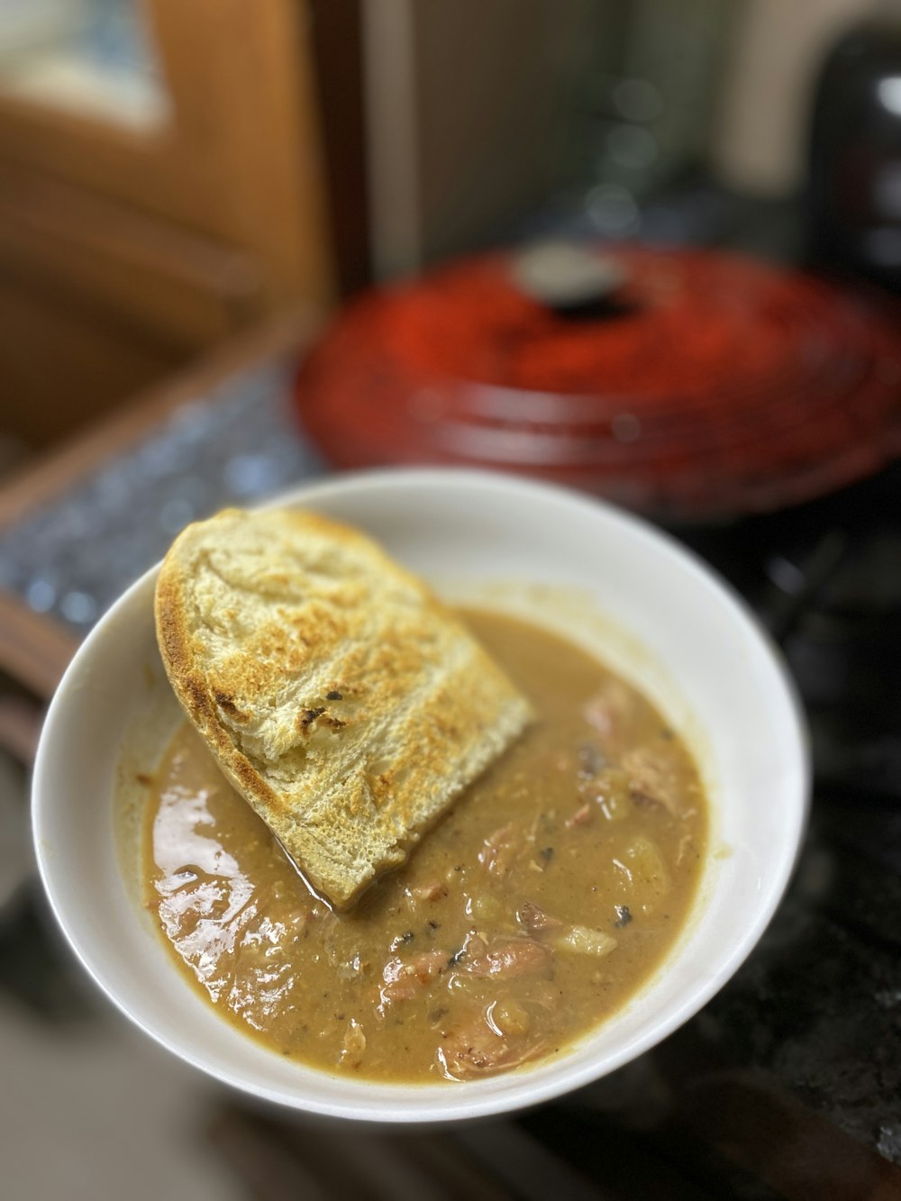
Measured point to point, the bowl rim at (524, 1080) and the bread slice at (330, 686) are 0.108 m apart.
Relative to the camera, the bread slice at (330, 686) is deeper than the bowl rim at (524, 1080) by 0.044 m.
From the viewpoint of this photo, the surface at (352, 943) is 0.311 m away.
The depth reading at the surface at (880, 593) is 0.432 m.
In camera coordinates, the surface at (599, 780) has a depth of 0.348 m.
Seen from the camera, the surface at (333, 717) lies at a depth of 0.322 m.
